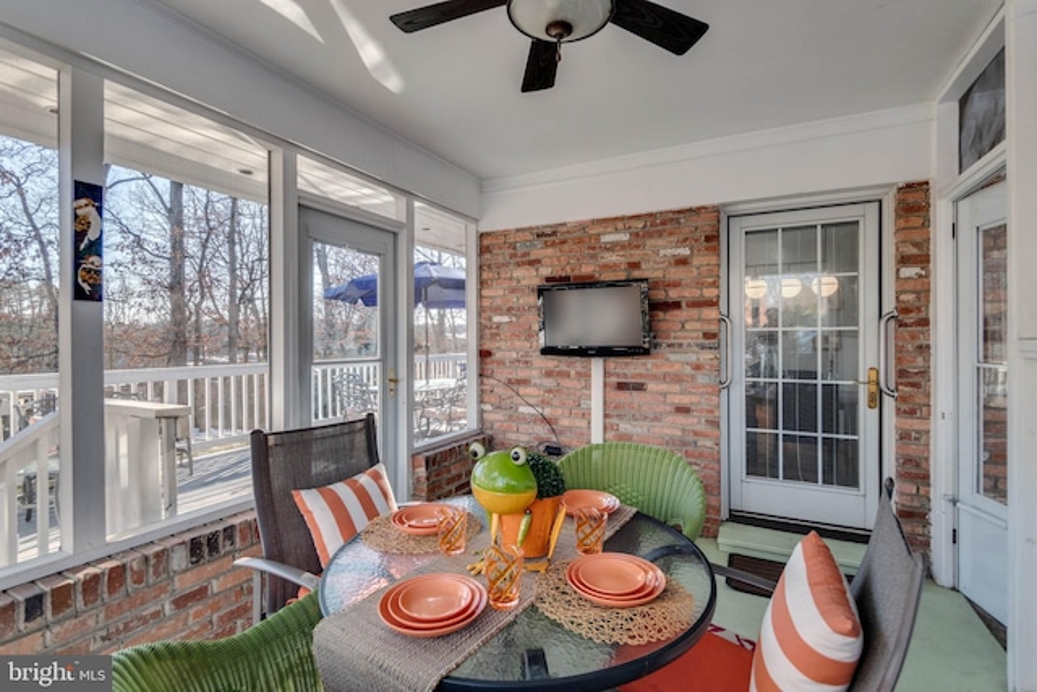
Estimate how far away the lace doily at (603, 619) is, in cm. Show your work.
Edges: (535, 596), (694, 619)
Real size ≈ 36.0 cm
Size in the image = √((694 − 535)² + (619 − 596)²) = 161 px
Focal length ≈ 500 px
Distance from the camera = focal length × real size ÷ size in the image = 500 × 36.0 ÷ 161 = 111.8 cm
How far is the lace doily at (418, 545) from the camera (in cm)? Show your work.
Edges: (360, 537), (480, 532)
Real size ≈ 37.2 cm
Size in the image = √((480 − 360)² + (537 − 532)²) = 120 px
Distance from the camera = focal length × real size ÷ size in the image = 500 × 37.2 ÷ 120 = 155.0 cm
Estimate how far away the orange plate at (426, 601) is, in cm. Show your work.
Edges: (378, 604), (488, 604)
Real size ≈ 23.0 cm
Size in the image = 488 − 378 = 110 px
Distance from the camera = focal length × real size ÷ size in the image = 500 × 23.0 ÷ 110 = 104.5 cm
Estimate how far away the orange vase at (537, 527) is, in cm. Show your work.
Edges: (501, 516), (565, 516)
Real size ≈ 17.7 cm
Size in the image = 565 − 501 = 64 px
Distance from the camera = focal length × real size ÷ size in the image = 500 × 17.7 ÷ 64 = 138.3 cm
